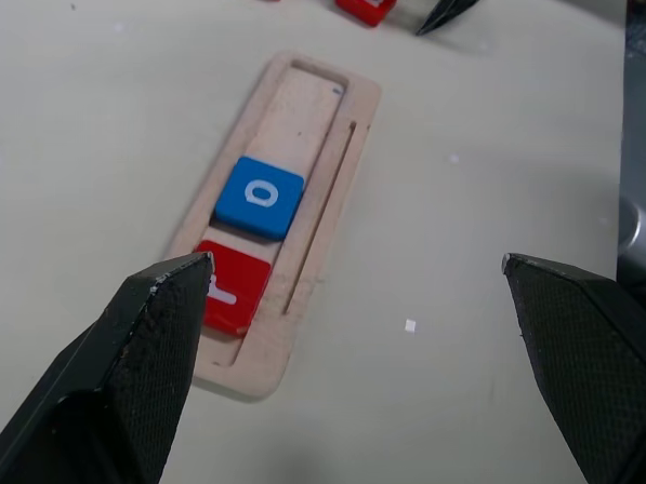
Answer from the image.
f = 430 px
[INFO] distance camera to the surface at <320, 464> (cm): 14.4
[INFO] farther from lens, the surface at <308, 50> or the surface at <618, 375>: surface at <308, 50>
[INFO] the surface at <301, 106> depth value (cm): 20.2
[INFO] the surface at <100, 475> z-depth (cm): 5.9
